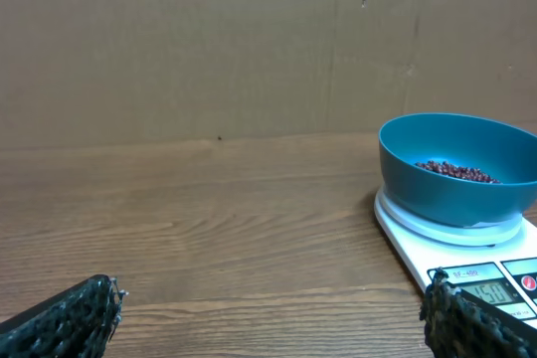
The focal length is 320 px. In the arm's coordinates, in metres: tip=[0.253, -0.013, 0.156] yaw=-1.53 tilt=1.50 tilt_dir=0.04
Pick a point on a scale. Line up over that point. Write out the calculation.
Scale: pixel (511, 289)
Going straight down, the gripper lands: below the image
Gap right in the image ≈ 0.202 m
Gap up in the image ≈ 0.123 m
Image right, in the arm's axes = (cos(yaw), sin(yaw)) = (cos(-1.53), sin(-1.53)) = (0.041, -0.999)
Image up, in the arm's axes = (-sin(yaw), cos(yaw)) = (0.999, 0.041)
Move = gap right · image right + gap up · image up = 0.202 · (0.041, -0.999) + 0.123 · (0.999, 0.041) = (0.131, -0.197) m
Goal = tip + move = (0.253, -0.013) + (0.131, -0.197) = (0.384, -0.210) m
Distance to move = √(0.131² + (-0.197)²) = 0.237 m
Already lined up (within 0.02 m)? 0.237 ≥ 0.02, so no
